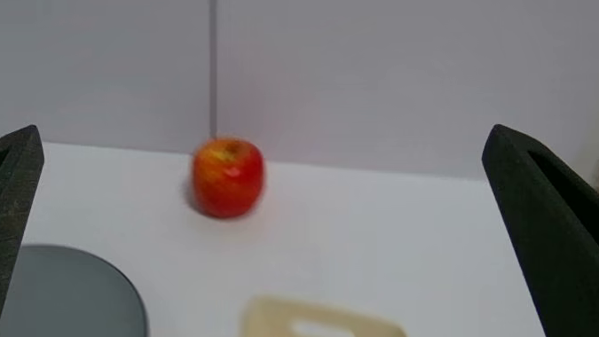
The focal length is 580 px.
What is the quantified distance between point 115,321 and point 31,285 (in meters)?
0.094

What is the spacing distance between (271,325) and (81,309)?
0.198 m

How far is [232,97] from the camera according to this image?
26.23 inches

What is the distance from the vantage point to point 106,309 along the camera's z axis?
1.593ft

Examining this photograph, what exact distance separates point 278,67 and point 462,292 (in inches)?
11.76

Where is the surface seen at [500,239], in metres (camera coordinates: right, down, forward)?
(0.213, 0.077, 0.666)

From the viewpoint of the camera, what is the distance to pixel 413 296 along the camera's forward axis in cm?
56.6

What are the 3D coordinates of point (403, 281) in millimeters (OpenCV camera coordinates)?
(98, 110, 582)

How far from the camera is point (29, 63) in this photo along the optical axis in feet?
2.112

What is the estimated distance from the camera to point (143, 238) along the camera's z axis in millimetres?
595

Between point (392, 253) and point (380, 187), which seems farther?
point (380, 187)

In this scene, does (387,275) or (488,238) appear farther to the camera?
(488,238)

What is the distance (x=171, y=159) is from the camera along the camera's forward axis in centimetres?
72.2

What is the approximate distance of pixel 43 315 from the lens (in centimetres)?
47.7

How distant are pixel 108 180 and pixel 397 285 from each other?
13.95 inches

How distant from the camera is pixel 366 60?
639mm

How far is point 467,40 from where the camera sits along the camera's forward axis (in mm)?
623

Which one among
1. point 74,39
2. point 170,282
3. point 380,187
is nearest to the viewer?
point 170,282

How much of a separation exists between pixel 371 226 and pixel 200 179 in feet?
0.642

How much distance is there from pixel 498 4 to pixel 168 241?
40.5cm

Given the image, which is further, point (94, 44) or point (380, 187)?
point (380, 187)

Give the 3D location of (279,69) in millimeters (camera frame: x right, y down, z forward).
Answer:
(-24, -109, 646)

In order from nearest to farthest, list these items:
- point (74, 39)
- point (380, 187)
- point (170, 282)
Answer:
1. point (170, 282)
2. point (74, 39)
3. point (380, 187)
